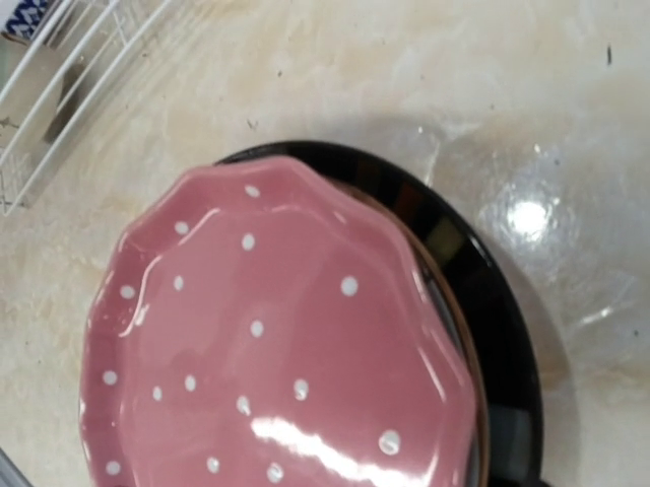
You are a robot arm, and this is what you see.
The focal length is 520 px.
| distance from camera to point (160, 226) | 223 mm |
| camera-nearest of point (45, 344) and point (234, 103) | point (234, 103) |
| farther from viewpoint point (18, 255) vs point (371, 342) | point (18, 255) |
